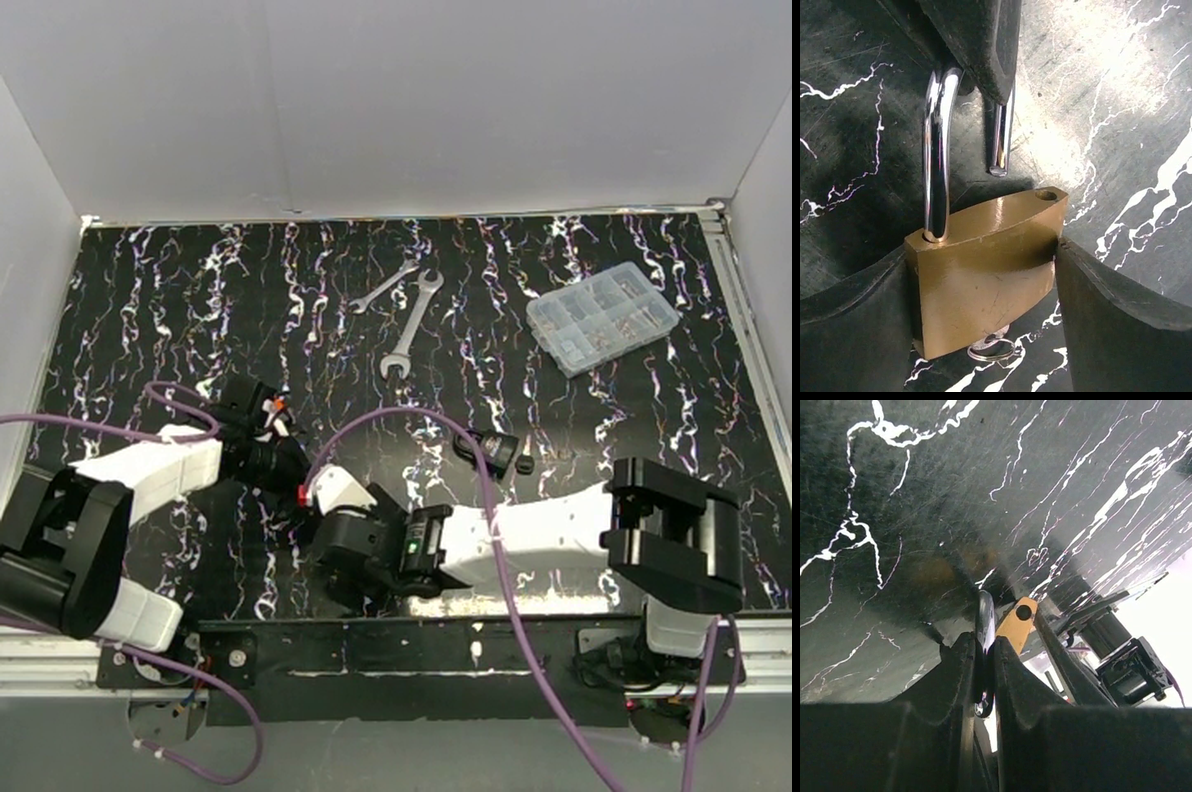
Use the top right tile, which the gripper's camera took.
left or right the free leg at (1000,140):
Right.
